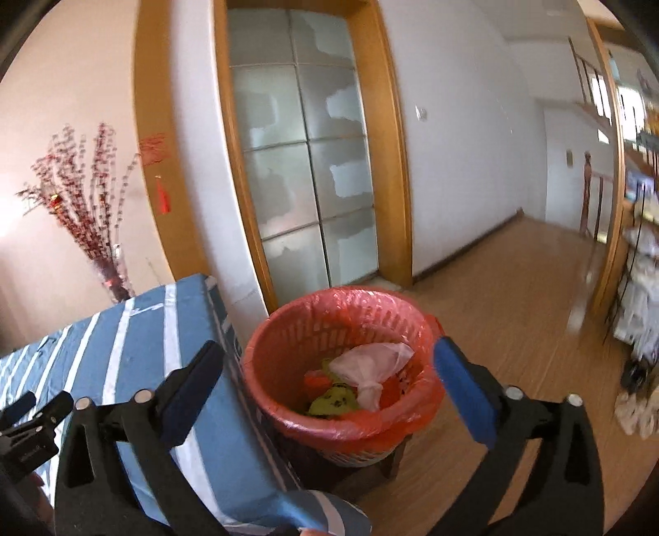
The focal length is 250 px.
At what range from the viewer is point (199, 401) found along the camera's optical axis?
77 millimetres

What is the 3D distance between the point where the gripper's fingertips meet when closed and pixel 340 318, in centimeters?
34.7

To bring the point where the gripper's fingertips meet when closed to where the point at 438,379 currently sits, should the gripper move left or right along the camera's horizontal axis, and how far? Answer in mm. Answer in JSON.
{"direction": "right", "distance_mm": 124}

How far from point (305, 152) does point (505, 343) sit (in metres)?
1.589

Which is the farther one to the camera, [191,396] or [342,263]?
[342,263]

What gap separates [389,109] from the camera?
1.274 meters

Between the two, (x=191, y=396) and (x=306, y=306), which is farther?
(x=306, y=306)

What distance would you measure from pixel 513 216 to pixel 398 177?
241.6 centimetres

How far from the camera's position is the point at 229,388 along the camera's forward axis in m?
0.272

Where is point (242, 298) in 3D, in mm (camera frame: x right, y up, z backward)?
(-403, -140, -1137)

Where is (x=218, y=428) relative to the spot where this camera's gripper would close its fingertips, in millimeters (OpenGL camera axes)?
(-120, -137, -87)

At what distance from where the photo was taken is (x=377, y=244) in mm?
1875

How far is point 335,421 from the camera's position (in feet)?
0.751

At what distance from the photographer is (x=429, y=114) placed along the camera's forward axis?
55.74 inches

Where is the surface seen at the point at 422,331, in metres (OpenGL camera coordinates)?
(0.137, -0.093, -0.347)

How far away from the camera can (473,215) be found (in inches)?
80.79

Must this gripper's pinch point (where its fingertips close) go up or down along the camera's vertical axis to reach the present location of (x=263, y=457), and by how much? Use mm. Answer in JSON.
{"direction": "down", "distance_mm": 149}

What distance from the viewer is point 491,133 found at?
192.5 centimetres

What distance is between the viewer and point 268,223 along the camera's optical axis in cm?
139.8

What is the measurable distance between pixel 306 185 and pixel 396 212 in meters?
0.600

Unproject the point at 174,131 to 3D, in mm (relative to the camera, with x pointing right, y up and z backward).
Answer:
(-588, 519, -734)

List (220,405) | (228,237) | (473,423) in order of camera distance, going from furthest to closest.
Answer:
(228,237) → (220,405) → (473,423)

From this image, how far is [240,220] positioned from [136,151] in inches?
21.60

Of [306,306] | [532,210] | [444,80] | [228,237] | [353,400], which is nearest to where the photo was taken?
[353,400]

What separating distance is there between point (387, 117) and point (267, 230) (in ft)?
3.251

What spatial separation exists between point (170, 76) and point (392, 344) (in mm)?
1184

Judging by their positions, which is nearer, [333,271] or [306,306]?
[306,306]
